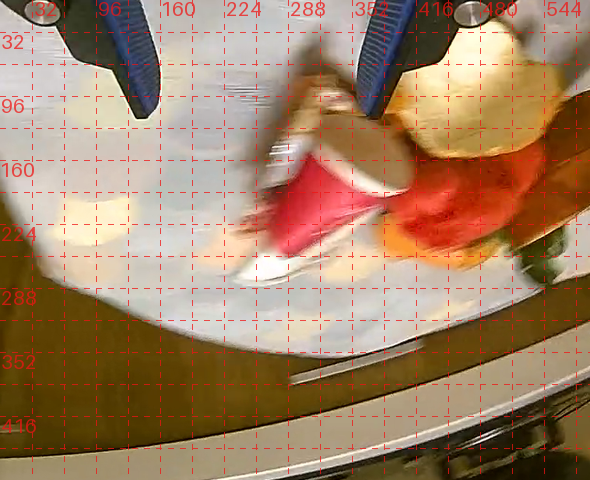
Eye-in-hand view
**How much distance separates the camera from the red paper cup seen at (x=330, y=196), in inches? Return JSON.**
{"result_in": 8.0}

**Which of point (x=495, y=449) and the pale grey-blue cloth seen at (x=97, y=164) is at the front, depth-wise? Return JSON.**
{"result": "pale grey-blue cloth seen at (x=97, y=164)"}

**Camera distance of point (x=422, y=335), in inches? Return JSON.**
{"result_in": 20.4}

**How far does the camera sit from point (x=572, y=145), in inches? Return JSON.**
{"result_in": 8.4}

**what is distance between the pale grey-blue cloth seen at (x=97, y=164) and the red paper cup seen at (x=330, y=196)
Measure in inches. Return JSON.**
{"result_in": 4.7}

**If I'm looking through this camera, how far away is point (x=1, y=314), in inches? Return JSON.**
{"result_in": 24.8}

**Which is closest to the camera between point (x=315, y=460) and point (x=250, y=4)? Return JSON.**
{"result": "point (x=250, y=4)"}

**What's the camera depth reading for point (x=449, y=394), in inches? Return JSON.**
{"result_in": 18.4}

